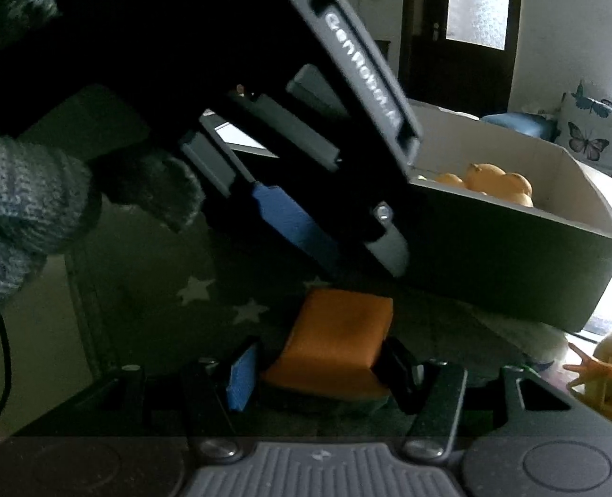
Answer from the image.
Out of the orange block @ (338, 338) and the dark star-patterned cloth @ (208, 289), closest to the camera is the orange block.
For the spot at (359, 33) versus the spot at (606, 126), the deeper object is the spot at (606, 126).
Weighing the spot at (488, 189) against the spot at (571, 114) for camera distance, the nearer is the spot at (488, 189).
